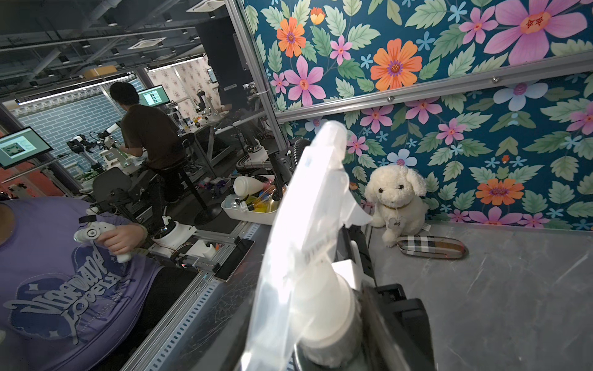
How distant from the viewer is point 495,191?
0.580 metres

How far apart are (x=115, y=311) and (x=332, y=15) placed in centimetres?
111.8

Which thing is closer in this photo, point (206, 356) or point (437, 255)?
point (206, 356)

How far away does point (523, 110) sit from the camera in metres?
0.464

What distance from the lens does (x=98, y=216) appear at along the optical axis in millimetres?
816

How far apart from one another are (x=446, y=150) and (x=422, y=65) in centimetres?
22.5

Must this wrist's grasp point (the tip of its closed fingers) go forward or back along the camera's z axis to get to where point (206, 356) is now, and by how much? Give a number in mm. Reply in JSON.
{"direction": "back", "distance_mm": 23}

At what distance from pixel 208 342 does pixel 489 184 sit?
0.741 meters

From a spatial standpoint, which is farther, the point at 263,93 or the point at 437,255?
the point at 263,93

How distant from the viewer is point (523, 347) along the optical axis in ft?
1.273

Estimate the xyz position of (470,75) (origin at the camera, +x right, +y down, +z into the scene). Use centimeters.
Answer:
(36.1, -21.6, 45.6)

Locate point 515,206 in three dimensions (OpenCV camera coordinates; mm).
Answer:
(585, 68, 581)

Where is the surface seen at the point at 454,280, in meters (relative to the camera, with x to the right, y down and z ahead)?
(0.367, 0.230, 0.514)

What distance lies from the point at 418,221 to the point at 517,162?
0.270 m

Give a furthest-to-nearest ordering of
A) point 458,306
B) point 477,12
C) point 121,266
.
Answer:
1. point 121,266
2. point 458,306
3. point 477,12

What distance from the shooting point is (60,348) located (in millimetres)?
612

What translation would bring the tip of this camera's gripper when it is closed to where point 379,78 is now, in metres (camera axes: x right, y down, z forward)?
(0.188, -0.295, 0.441)

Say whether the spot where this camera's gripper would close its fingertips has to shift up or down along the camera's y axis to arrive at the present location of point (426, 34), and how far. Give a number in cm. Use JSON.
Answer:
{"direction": "up", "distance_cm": 35.1}

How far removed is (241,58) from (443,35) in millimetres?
643

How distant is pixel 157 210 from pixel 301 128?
70.9cm

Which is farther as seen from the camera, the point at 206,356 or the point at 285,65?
the point at 285,65

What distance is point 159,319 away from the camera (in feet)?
2.289

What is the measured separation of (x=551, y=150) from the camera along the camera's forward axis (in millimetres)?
485

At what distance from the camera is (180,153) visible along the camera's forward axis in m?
2.301

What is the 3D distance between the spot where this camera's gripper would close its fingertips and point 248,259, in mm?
742

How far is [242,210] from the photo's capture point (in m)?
0.880

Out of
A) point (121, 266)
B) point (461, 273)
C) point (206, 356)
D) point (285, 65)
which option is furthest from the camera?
point (121, 266)
